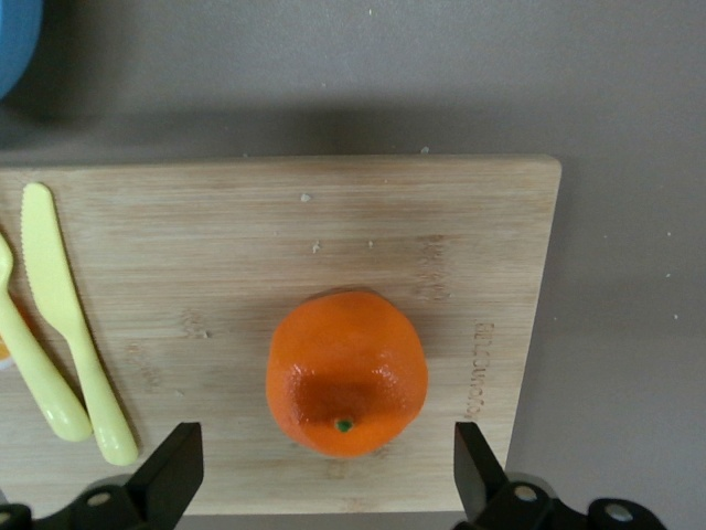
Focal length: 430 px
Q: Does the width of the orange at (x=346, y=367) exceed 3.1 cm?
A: Yes.
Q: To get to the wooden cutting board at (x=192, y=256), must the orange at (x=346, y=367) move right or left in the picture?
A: left
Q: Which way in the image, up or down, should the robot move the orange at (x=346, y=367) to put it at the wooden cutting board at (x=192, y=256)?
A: up
